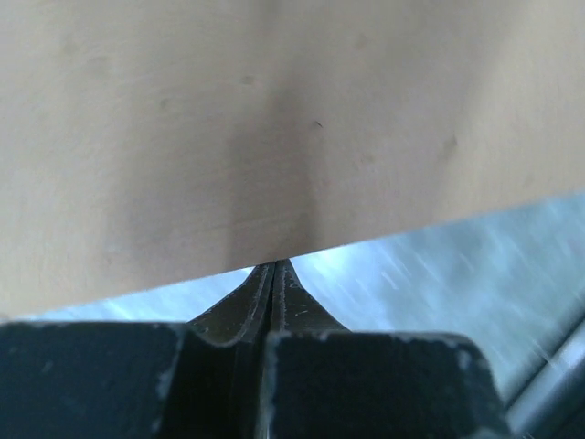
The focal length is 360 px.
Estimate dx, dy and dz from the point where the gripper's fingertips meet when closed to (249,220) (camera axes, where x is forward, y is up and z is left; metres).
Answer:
(0.002, 0.018, 0.011)

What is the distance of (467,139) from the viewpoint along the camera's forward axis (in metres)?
0.157

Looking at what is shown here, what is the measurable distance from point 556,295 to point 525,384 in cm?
7.3

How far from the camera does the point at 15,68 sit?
13.6 cm

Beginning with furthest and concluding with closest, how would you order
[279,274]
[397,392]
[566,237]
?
1. [566,237]
2. [279,274]
3. [397,392]

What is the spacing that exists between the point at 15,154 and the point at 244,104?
0.095m

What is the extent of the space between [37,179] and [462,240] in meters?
0.206

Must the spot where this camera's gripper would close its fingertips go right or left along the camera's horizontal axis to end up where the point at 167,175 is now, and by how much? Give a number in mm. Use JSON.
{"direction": "left", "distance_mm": 45}

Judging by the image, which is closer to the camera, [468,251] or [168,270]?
[168,270]

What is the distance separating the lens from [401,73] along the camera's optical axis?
5.88 inches

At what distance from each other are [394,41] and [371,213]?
0.072 meters

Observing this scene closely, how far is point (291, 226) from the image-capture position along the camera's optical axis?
0.153 metres

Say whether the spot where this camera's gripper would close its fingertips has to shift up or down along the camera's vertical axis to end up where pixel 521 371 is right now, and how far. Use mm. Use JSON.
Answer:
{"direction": "down", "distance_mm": 82}

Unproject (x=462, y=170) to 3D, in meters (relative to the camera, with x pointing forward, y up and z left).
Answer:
(0.161, 0.023, -0.078)

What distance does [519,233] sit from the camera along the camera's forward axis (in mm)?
195

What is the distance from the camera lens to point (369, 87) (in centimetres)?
14.9

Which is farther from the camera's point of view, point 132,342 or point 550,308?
point 550,308

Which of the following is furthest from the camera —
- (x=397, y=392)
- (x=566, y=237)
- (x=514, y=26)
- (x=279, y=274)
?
(x=566, y=237)

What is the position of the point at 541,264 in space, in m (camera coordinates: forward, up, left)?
(0.202, -0.025, -0.143)

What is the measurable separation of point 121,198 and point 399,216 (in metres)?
0.121

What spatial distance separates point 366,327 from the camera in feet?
0.716

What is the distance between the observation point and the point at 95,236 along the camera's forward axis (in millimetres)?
149

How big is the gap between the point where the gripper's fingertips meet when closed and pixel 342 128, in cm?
6.3

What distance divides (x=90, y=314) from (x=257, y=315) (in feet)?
0.564

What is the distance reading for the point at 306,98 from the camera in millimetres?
146

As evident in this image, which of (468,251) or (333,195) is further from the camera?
(468,251)

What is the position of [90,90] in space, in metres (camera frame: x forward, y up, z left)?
(0.143, 0.053, 0.081)
